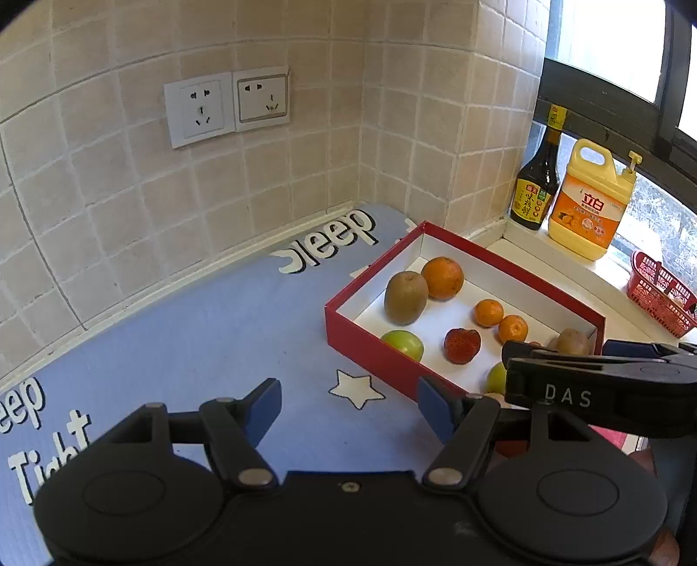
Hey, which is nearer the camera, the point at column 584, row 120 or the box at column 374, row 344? The box at column 374, row 344
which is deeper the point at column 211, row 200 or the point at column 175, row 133 The point at column 211, row 200
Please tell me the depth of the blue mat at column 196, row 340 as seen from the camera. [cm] 37.5 cm
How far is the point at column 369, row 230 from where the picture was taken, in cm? 52.3 cm
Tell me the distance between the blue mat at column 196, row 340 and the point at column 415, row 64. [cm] 48.1 cm
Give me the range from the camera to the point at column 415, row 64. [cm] 36.3 cm
